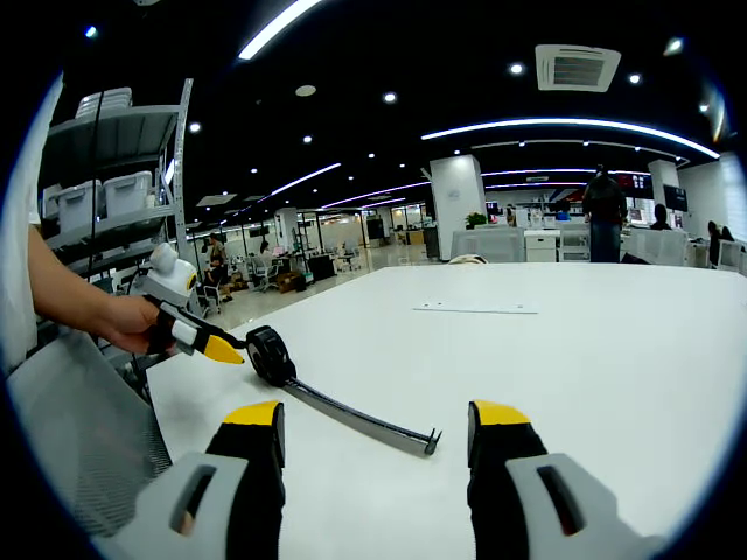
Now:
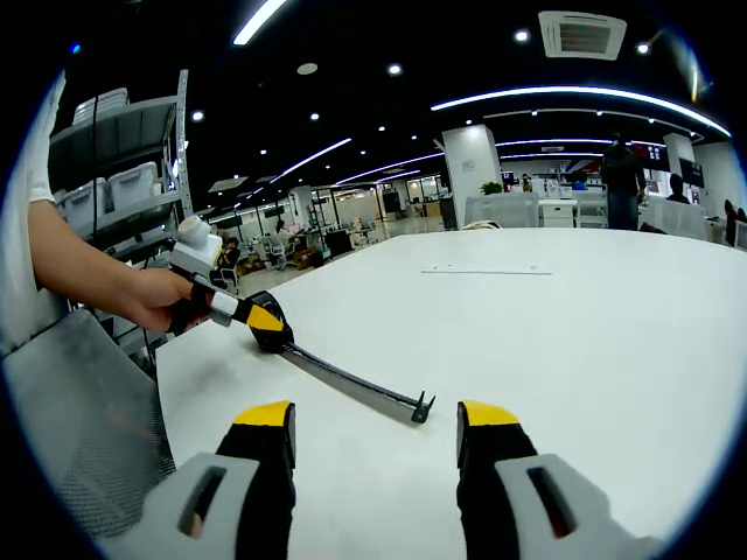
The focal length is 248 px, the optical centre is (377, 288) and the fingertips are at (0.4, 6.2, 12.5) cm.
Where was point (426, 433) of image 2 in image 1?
[435, 462]
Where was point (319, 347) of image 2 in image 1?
[323, 384]
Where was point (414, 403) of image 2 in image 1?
[425, 439]
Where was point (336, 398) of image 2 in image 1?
[344, 432]
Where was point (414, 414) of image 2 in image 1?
[426, 448]
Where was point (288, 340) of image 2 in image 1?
[291, 375]
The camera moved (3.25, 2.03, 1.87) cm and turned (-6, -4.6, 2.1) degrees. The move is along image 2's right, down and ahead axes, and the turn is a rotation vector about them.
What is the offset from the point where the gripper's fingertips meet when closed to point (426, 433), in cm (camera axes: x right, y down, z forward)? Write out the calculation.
Match in image 1: (435, 462)
Lens distortion: too large to triangulate
Depth ≈ 16.7 cm
Right of the camera ≈ 3.8 cm
Down from the camera ≈ 11.3 cm
Offset = (right, down, depth) − fingertips = (3.8, 11.3, 16.7) − (0.4, 6.2, 12.5) = (3.4, 5.1, 4.2) cm
Between the fingers? no
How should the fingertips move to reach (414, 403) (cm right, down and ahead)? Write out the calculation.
Match in image 1: (425, 439)
Lens distortion: too large to triangulate
Depth ≈ 18.4 cm
Right of the camera ≈ 3.0 cm
Down from the camera ≈ 9.3 cm
Offset = (right, down, depth) − fingertips = (3.0, 9.3, 18.4) − (0.4, 6.2, 12.5) = (2.6, 3.1, 5.9) cm
Between the fingers? no
